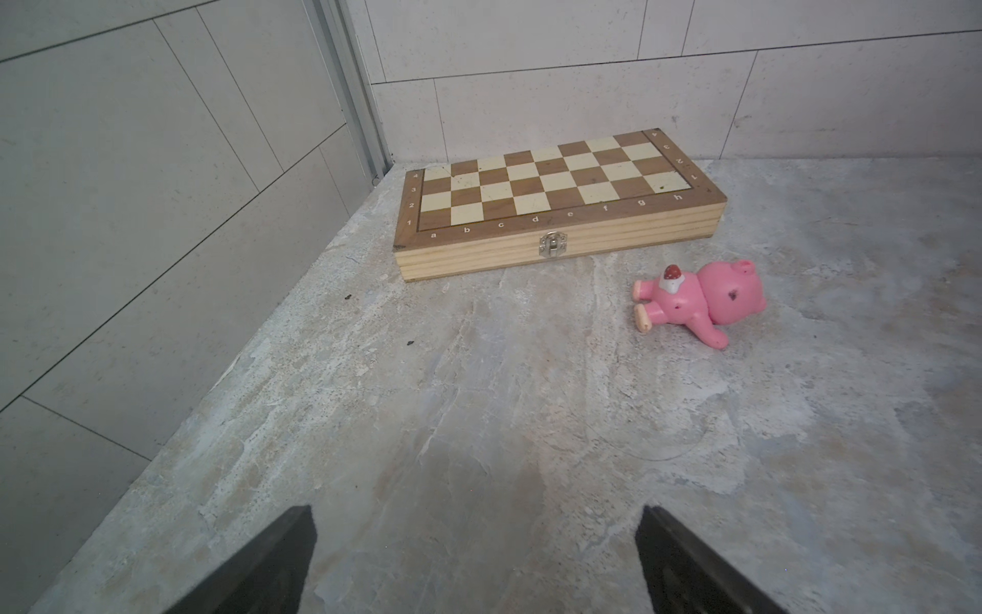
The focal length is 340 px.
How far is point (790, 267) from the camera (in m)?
0.230
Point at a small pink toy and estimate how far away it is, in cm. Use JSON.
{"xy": [717, 295], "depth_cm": 18.8}
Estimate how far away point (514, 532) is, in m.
0.156
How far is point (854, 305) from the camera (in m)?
0.205
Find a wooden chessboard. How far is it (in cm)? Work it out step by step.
Location: (619, 193)
Endpoints: (398, 224), (708, 178)
Apparent size = sqrt((708 - 398)**2 + (224 - 178)**2) = 313 px
True size ~ 23.8 cm
Depth = focal length * true size / apparent size = 340 * 23.8 / 313 = 25.9 cm
